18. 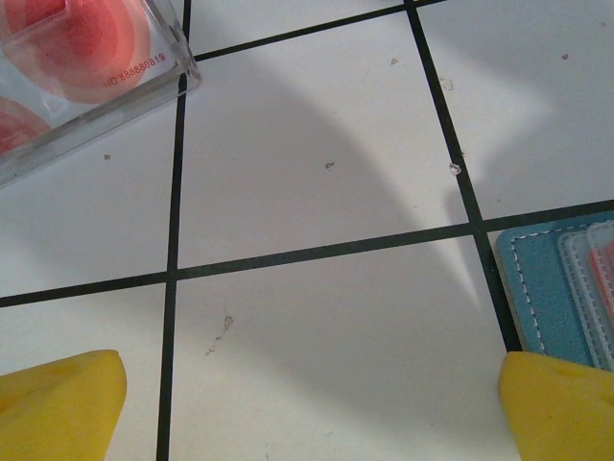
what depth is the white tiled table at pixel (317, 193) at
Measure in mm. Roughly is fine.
129 millimeters
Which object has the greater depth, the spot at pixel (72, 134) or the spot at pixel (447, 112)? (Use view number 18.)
The spot at pixel (72, 134)
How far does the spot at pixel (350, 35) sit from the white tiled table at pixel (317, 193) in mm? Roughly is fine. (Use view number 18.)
73 millimeters
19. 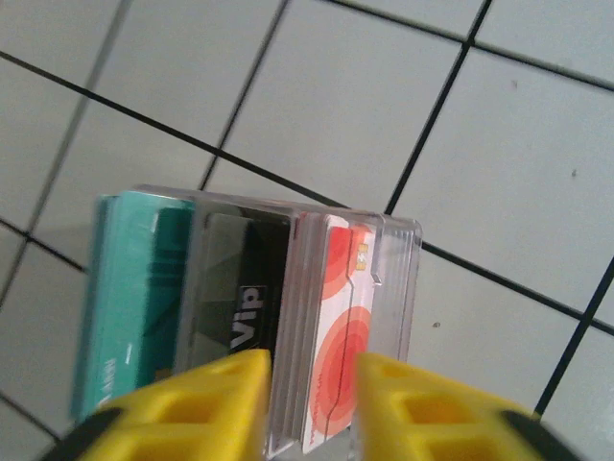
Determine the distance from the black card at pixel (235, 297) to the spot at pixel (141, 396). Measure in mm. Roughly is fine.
81 millimeters
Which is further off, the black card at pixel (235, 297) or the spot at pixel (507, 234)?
The spot at pixel (507, 234)
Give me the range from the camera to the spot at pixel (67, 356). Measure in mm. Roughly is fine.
231 millimeters
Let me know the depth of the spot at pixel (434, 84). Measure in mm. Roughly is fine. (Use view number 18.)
136 millimeters
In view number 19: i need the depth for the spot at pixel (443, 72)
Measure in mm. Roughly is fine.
188 millimeters
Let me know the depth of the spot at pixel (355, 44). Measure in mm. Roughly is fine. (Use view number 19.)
199 millimeters
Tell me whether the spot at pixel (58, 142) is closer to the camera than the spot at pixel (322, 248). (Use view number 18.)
No
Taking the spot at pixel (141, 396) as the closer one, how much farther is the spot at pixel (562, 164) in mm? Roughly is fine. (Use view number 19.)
103 millimeters
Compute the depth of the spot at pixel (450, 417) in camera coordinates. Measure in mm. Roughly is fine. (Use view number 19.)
70 millimeters
